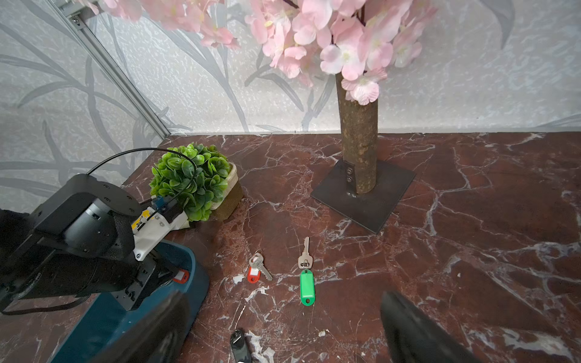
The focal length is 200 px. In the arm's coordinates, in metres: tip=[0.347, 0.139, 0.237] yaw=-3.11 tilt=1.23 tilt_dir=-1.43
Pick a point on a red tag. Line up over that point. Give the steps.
Red tag: pixel (253, 271)
Where the gripper would land: (338, 355)
Offset right in the image ≈ -0.127 m
Offset up in the image ≈ 0.109 m
Image right, in the arm's axes = (cos(yaw), sin(yaw)) = (cos(-3.11), sin(-3.11)) = (-1.000, -0.032)
Image up, in the arm's axes = (-sin(yaw), cos(yaw)) = (0.032, -1.000)
Move = offset right × image right + offset up × image up = -0.127 × (-1.000, -0.032) + 0.109 × (0.032, -1.000) = (0.130, -0.105) m
Target = tip + move = (0.347, 0.139) + (0.130, -0.105) = (0.477, 0.034) m
Distance to move = √(0.130² + (-0.105)²) = 0.167 m
Already lined up (within 0.02 m)? 0.167 ≥ 0.02, so no
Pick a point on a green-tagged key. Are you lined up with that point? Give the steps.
Green-tagged key: pixel (307, 279)
Where the gripper would land: (338, 355)
Offset right in the image ≈ -0.032 m
Offset up in the image ≈ 0.089 m
Image right, in the arm's axes = (cos(yaw), sin(yaw)) = (cos(-3.11), sin(-3.11)) = (-1.000, -0.032)
Image up, in the arm's axes = (-sin(yaw), cos(yaw)) = (0.032, -1.000)
Move = offset right × image right + offset up × image up = -0.032 × (-1.000, -0.032) + 0.089 × (0.032, -1.000) = (0.035, -0.088) m
Target = tip + move = (0.347, 0.139) + (0.035, -0.088) = (0.382, 0.051) m
Distance to move = √(0.035² + (-0.088)²) = 0.095 m
Lined up (within 0.02 m)? 0.095 ≥ 0.02, so no
